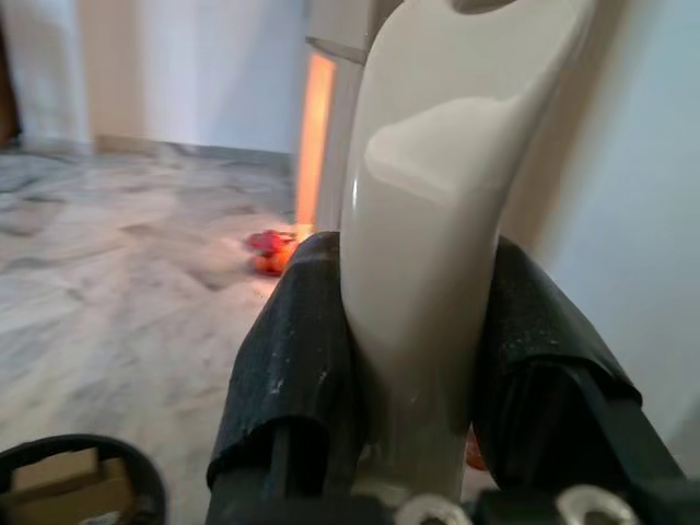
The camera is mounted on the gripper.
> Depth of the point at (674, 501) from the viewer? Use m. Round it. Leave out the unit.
0.10
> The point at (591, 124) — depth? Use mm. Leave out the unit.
858
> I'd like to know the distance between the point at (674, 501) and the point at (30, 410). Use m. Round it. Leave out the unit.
1.16
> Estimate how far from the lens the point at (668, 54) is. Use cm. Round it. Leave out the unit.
77
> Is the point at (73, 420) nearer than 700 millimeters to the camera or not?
No
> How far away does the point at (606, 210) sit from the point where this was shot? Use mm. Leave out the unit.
830
